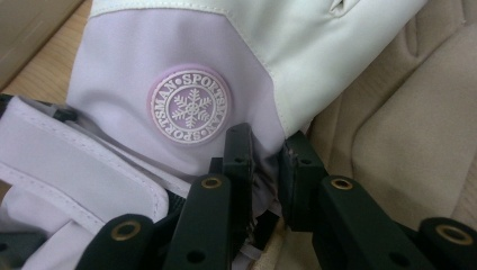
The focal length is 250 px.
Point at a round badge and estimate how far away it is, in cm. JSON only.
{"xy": [189, 97], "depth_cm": 8.7}
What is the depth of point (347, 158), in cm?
11.3
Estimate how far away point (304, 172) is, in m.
0.076
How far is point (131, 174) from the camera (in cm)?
8.9
